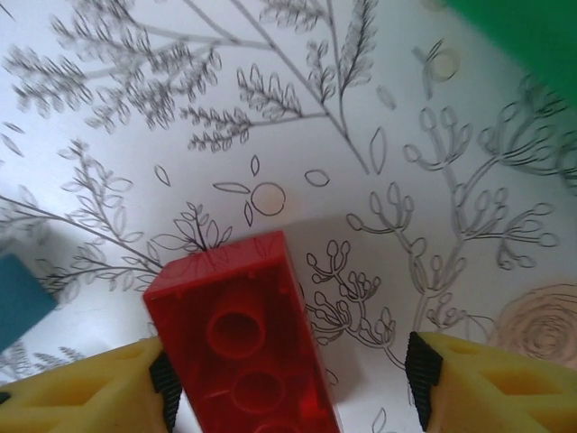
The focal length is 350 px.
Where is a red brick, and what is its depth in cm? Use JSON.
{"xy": [235, 338], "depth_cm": 8.1}
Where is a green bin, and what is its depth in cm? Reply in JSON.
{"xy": [532, 36], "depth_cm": 8.5}
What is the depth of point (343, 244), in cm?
9.7
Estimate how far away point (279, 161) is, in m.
0.091
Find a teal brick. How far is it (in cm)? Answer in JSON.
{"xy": [18, 299], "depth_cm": 8.9}
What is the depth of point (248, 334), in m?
0.081
